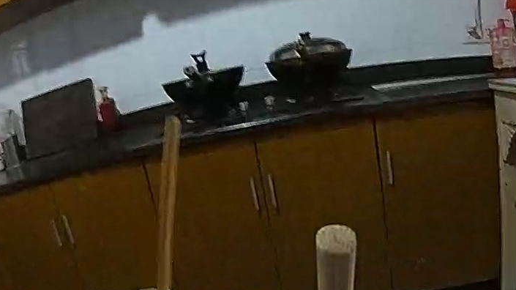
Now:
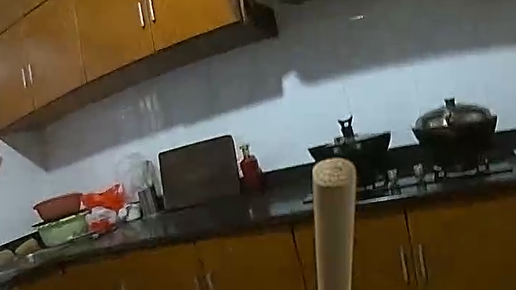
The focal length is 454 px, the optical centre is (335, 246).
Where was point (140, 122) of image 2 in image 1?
[7, 72]
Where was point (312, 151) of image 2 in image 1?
[166, 88]
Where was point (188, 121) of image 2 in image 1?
[51, 67]
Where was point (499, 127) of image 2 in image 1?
[355, 62]
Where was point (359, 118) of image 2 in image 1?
[212, 52]
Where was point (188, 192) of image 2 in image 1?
[49, 139]
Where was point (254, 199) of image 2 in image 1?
[111, 140]
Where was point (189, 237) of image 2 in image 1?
[45, 179]
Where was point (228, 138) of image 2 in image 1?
[88, 82]
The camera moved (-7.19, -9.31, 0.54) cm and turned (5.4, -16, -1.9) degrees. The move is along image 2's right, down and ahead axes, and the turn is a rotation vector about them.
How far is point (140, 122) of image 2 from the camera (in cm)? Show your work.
Same point in image 1: (7, 72)
Lens distortion: too large to triangulate
Estimated depth ≈ 213.8 cm
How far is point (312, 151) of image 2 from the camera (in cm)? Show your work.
Same point in image 1: (166, 88)
Lens distortion: too large to triangulate
Estimated depth ≈ 165.4 cm
